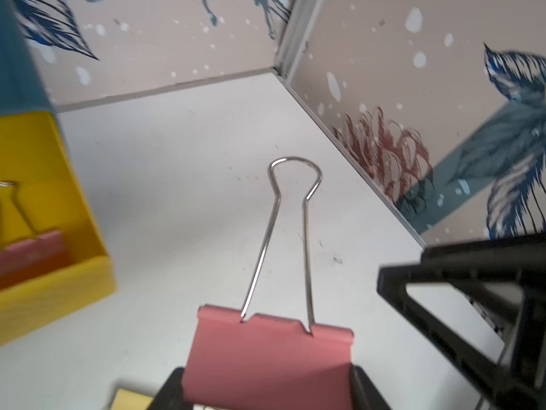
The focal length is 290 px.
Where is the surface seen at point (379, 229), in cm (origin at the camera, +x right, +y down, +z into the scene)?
(20.4, 4.4, 55.9)

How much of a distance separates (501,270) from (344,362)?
0.074 meters

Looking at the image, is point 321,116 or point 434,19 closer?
point 434,19

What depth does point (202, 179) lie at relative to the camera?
1.581 ft

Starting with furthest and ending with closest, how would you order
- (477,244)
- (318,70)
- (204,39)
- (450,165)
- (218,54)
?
(318,70) → (218,54) → (204,39) → (450,165) → (477,244)

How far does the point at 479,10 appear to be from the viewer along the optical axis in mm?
453

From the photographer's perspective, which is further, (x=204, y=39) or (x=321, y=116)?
(x=321, y=116)

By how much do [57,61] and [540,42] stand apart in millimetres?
717

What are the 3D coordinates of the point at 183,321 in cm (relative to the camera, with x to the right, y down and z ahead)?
(-11.3, 13.8, 35.9)

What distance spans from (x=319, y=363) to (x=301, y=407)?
0.041 ft

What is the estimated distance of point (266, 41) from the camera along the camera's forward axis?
709 mm

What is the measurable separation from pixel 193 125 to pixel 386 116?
39.8cm

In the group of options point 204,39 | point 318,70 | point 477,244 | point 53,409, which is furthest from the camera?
point 318,70

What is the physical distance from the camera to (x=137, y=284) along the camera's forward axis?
0.363m

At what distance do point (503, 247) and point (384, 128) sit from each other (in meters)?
0.499

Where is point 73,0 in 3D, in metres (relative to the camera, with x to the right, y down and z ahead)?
(-0.291, -0.278, 0.422)

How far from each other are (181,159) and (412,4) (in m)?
0.474

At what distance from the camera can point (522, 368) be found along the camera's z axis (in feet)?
0.364

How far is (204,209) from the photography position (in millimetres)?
453

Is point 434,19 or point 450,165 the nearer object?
point 434,19

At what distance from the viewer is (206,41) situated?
60.5 centimetres

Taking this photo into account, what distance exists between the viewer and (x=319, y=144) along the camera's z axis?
63.2 centimetres

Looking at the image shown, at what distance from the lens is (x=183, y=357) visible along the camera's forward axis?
1.110ft
